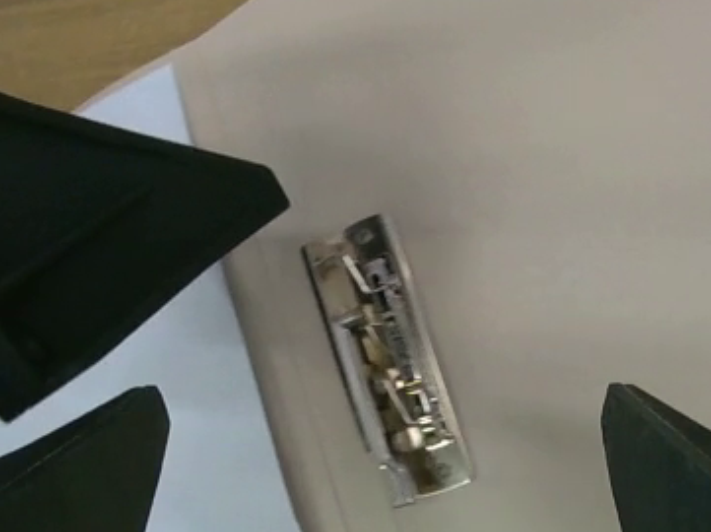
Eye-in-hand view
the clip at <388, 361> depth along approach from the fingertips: 80 millimeters
